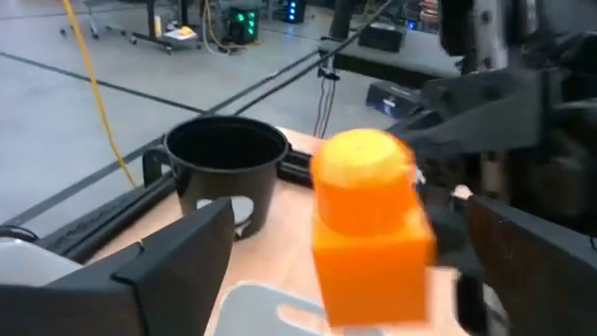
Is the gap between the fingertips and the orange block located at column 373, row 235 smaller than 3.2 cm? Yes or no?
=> yes
